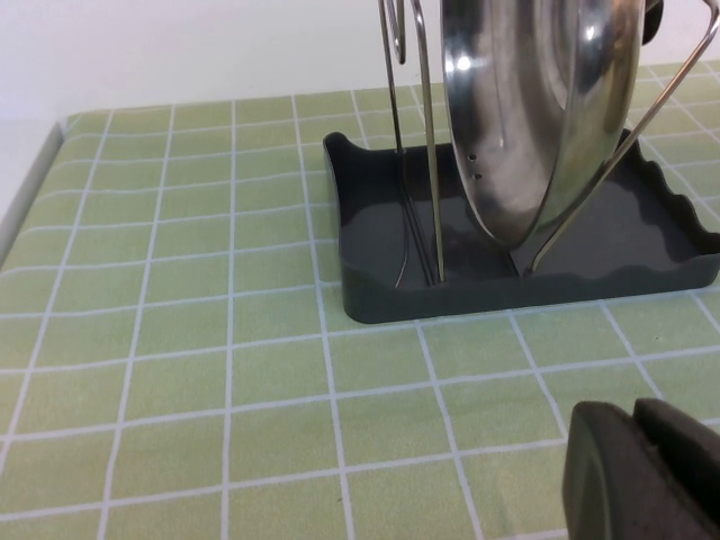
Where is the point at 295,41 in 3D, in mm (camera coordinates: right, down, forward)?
(-51, -203, 580)

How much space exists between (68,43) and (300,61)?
0.625ft

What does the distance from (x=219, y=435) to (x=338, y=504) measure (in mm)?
68

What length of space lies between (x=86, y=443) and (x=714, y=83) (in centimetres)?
57.2

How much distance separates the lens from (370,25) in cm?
57.8

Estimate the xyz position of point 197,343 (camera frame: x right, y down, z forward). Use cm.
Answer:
(-8.6, 3.5, 37.0)

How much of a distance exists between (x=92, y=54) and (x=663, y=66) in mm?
505

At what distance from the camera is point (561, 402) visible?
32.4cm

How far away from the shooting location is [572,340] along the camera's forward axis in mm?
357

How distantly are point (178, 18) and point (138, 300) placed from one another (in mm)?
275

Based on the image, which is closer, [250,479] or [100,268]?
[250,479]

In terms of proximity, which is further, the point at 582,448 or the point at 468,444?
the point at 468,444

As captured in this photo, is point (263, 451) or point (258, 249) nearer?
point (263, 451)

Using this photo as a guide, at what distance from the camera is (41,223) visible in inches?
18.63

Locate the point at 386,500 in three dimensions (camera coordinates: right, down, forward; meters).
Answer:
(0.013, 0.093, 0.287)

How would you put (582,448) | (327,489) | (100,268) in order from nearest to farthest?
(582,448), (327,489), (100,268)

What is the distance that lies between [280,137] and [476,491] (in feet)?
1.173

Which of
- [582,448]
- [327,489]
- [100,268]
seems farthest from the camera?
[100,268]

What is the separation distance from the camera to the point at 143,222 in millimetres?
469

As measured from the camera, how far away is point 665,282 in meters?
0.382

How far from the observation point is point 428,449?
307mm

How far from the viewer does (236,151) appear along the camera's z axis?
54.4 centimetres

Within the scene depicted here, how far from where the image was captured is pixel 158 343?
0.372 m
